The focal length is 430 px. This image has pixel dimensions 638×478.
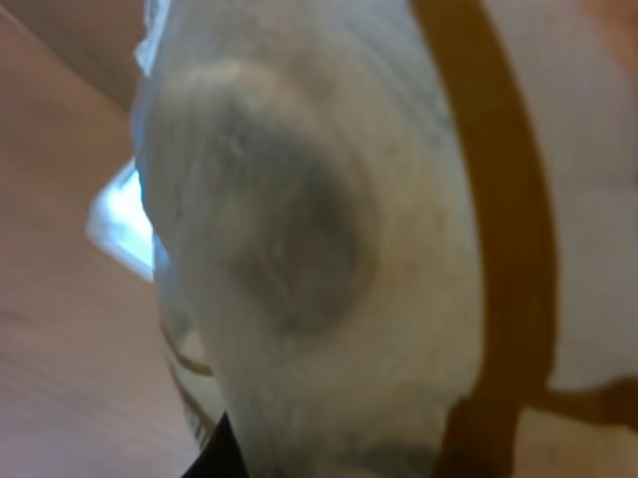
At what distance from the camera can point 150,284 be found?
425 mm

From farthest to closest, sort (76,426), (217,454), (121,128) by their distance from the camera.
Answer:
(121,128) > (76,426) > (217,454)

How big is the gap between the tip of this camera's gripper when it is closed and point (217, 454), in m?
0.037

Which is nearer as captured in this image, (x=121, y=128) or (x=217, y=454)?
(x=217, y=454)

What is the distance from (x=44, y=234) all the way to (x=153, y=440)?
22.9 cm

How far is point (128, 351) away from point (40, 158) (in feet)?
0.803

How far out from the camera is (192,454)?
0.359 m

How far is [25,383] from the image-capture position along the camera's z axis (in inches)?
13.63

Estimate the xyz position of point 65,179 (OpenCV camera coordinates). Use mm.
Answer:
(-277, -65, 455)

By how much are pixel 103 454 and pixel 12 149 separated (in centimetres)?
33.8

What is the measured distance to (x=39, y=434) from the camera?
0.331 metres

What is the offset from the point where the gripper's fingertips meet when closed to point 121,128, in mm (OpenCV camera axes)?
(-237, -171, 420)

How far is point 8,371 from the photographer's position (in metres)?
0.346

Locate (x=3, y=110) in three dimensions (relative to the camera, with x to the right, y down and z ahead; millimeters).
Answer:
(-365, -148, 475)

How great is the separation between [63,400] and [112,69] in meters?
0.403

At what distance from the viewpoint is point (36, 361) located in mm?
357

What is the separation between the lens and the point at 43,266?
1.309 feet

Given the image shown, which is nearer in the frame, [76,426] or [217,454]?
[217,454]

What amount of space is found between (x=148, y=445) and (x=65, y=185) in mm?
284

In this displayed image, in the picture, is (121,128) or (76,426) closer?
(76,426)

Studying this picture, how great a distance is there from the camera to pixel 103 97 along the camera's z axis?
53.0cm

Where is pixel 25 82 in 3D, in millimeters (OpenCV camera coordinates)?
(-359, -192, 505)

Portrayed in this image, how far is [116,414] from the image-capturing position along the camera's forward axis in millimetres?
356

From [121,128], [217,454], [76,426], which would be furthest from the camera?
[121,128]

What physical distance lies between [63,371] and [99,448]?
0.073 meters

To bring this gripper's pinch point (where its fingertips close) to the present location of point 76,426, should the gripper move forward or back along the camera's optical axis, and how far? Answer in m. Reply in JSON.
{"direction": "forward", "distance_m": 0.247}
